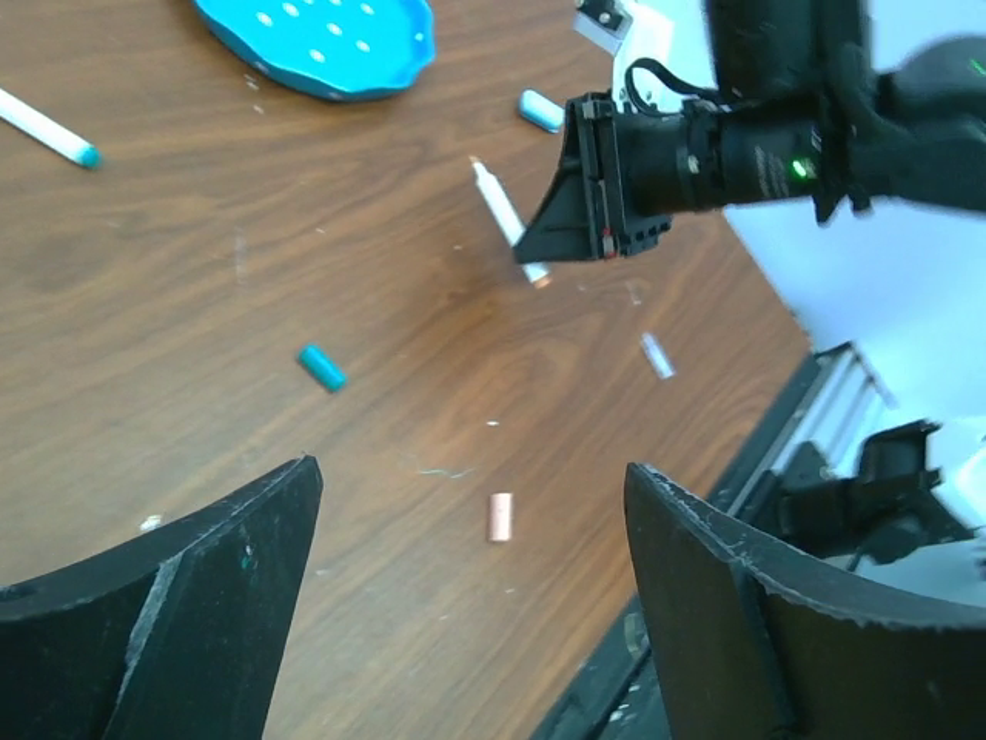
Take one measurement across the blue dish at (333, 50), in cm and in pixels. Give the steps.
Actual size ~ 15.6 cm
Edges: (231, 50), (435, 50)
Apparent size = 435 - 231 = 204 px
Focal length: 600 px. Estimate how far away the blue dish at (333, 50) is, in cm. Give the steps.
Distance = focal length * actual size / apparent size = 600 * 15.6 / 204 = 45.9 cm
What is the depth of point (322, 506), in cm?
33.9
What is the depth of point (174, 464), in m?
0.307
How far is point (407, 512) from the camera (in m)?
0.364
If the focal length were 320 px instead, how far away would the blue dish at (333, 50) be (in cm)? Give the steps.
Distance = focal length * actual size / apparent size = 320 * 15.6 / 204 = 24.5 cm
